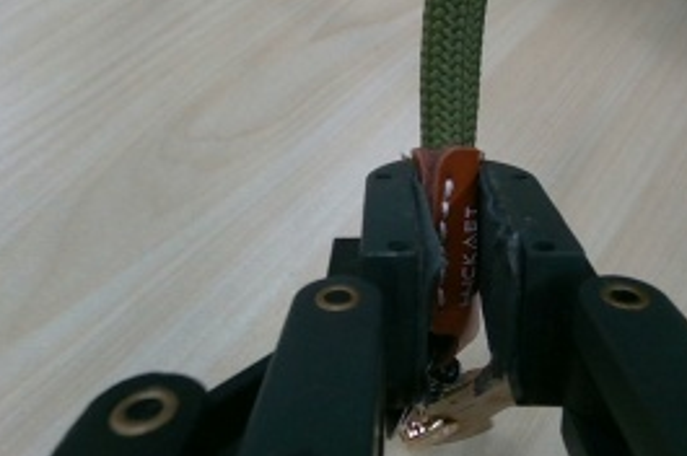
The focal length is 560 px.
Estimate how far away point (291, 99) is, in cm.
23.1
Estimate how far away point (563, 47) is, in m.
0.27
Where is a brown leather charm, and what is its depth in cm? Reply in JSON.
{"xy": [444, 164], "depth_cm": 9.7}
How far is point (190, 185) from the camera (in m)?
0.20
